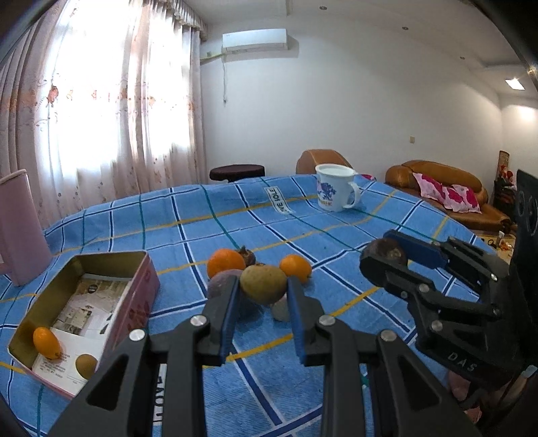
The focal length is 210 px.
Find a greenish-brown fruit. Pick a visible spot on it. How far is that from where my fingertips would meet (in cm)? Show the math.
Where the fingertips would meet: at (262, 283), depth ≈ 13.1 cm
Greenish-brown fruit: at (264, 284), depth ≈ 10.8 cm
Ahead = object depth - fingertip depth = 10.8 - 13.1 = -2.3 cm
Right of the fingertips ≈ 0.1 cm
Down from the fingertips ≈ -0.5 cm
Total distance = sqrt(ahead^2 + right^2 + down^2) = sqrt((-2.3)^2 + 0.1^2 + (-0.5)^2) = 2.4 cm
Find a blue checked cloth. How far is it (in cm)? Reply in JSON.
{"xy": [262, 393], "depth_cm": 11.9}
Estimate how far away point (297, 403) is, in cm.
10.9
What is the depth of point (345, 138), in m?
2.272
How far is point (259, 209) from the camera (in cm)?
46.1
